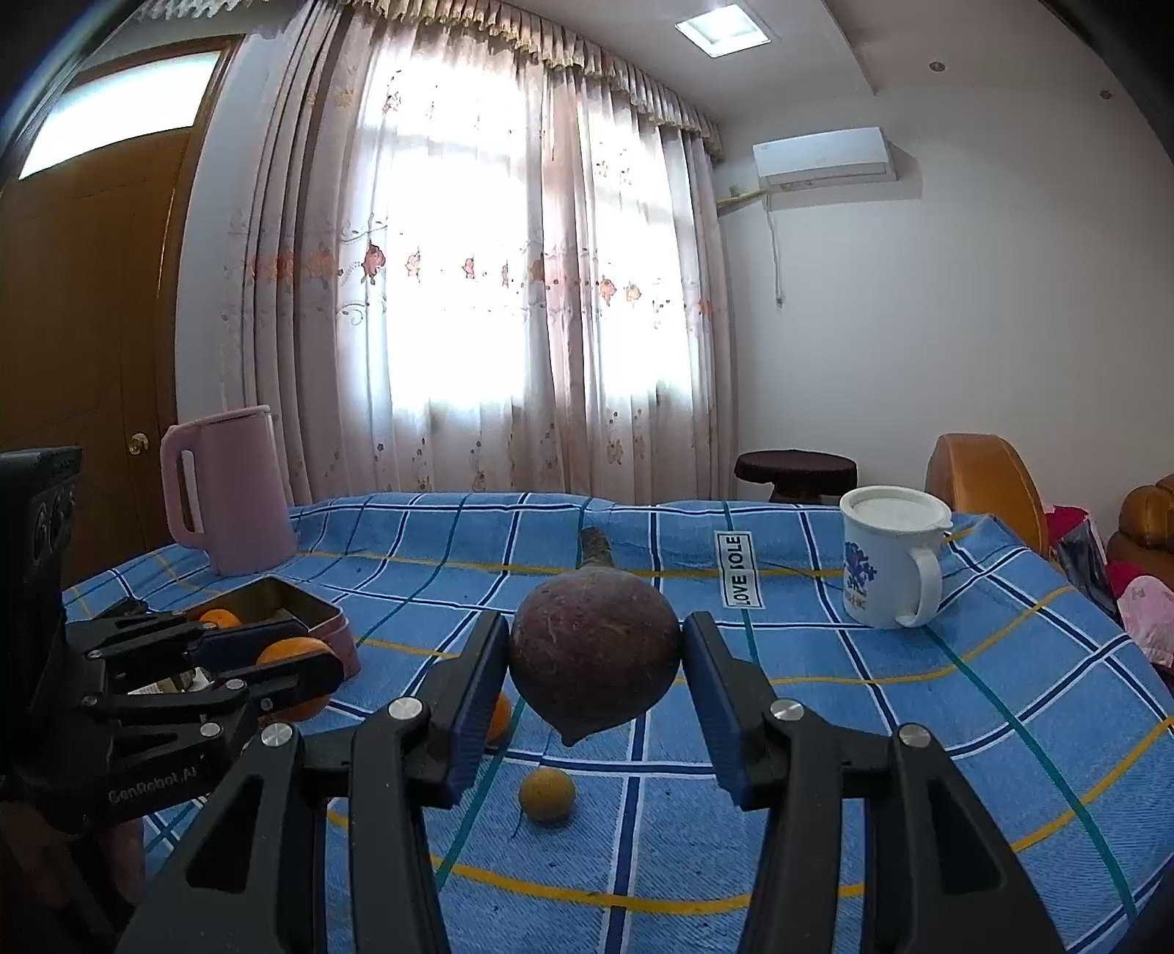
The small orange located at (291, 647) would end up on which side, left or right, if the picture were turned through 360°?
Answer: left
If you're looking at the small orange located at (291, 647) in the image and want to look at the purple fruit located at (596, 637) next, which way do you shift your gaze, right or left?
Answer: right
